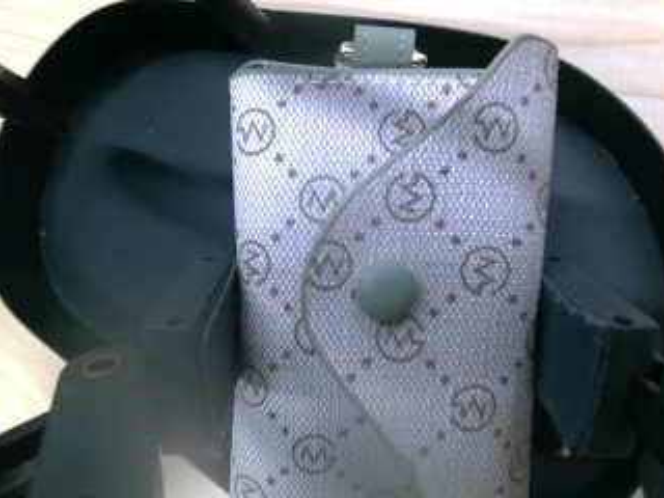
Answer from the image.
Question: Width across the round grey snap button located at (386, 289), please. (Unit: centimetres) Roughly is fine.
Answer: 1

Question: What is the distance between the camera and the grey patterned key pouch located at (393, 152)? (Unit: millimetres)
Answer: 76

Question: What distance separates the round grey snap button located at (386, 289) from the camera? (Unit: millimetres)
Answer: 77

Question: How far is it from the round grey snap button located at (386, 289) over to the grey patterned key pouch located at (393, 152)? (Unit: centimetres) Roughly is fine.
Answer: 2

